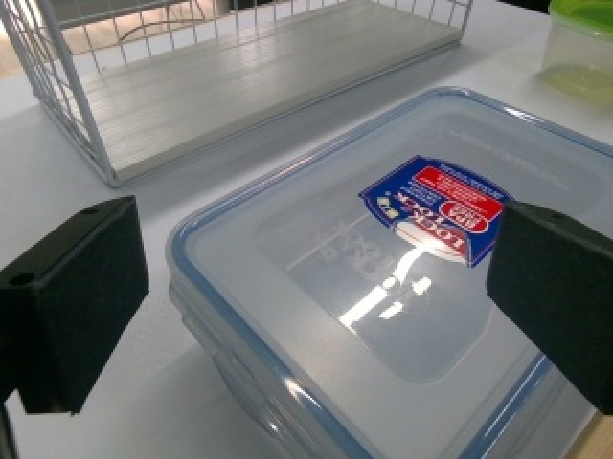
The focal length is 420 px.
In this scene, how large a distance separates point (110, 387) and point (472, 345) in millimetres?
149

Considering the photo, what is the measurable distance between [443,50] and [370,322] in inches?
15.57

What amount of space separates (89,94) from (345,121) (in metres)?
0.211

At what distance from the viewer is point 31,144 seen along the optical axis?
302mm

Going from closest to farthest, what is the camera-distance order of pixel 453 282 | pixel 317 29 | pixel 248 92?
pixel 453 282
pixel 248 92
pixel 317 29

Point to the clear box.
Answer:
(418, 278)

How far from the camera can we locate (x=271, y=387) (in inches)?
4.65

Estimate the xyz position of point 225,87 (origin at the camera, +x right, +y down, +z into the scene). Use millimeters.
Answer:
(-68, -119, 344)

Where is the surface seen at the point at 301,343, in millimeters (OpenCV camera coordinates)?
(-2, 34, 125)

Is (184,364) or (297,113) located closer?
(184,364)

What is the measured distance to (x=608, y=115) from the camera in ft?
1.177

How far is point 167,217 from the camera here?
25.3 centimetres

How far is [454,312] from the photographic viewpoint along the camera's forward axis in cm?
13.6

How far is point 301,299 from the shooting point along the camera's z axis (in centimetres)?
13.6

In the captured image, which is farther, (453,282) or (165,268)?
(165,268)

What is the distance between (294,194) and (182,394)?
9.9cm

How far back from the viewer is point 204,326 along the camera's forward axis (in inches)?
5.33

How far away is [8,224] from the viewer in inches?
9.60
